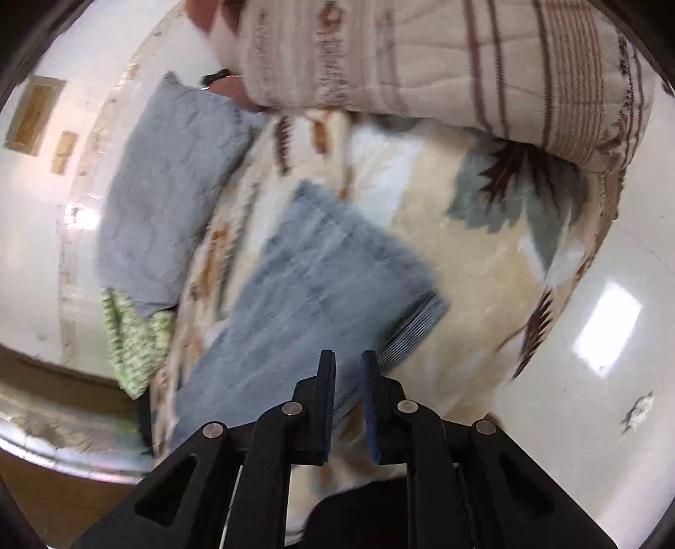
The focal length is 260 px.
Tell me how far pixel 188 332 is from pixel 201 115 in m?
0.52

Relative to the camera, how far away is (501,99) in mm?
88

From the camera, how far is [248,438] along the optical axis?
0.07 meters

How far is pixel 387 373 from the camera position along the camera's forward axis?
0.17 m

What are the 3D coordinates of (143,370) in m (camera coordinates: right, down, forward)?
(-0.653, 0.265, 0.642)

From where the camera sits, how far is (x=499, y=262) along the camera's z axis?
133 mm

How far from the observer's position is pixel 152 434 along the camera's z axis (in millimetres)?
628

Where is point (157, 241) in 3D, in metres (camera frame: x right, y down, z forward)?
(-0.478, -0.124, 0.545)

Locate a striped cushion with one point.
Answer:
(464, 63)

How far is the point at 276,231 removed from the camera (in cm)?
24.4

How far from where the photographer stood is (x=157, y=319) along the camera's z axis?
0.61m

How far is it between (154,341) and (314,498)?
0.68 meters

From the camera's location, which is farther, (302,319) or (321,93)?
(321,93)

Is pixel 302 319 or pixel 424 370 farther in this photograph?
pixel 302 319

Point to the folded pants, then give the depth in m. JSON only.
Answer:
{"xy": [312, 287], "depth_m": 0.194}

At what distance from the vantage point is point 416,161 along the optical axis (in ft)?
0.56

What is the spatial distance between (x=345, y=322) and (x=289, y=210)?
12.8 centimetres

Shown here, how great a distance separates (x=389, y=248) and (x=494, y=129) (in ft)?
0.34

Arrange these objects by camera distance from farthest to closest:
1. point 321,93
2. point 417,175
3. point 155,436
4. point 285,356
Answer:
point 155,436
point 321,93
point 285,356
point 417,175

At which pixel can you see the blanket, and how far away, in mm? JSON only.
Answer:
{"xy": [484, 262], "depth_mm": 138}
